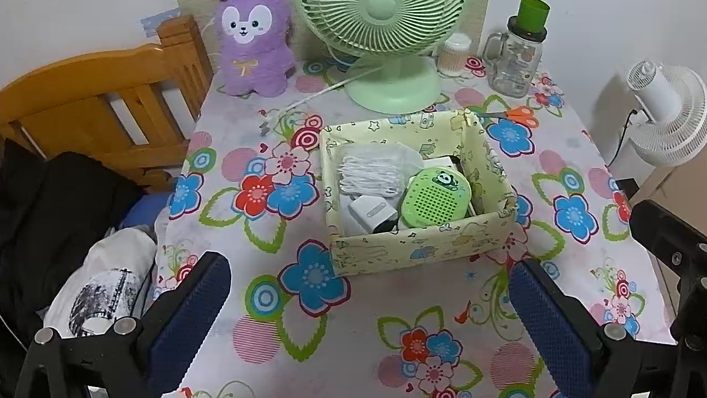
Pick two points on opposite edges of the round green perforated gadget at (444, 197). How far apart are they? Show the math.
Actual span: about 8.2 cm
Edges: (403, 197), (471, 197)
Span in the image = 471 - 403 = 68 px
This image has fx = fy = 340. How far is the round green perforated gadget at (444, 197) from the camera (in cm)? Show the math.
Depth = focal length * actual span / span in the image = 340 * 8.2 / 68 = 41.0 cm
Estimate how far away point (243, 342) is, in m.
0.318
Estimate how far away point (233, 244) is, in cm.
39.7
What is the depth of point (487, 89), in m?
0.595
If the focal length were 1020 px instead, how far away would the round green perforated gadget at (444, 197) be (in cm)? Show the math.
Depth = focal length * actual span / span in the image = 1020 * 8.2 / 68 = 123.0 cm
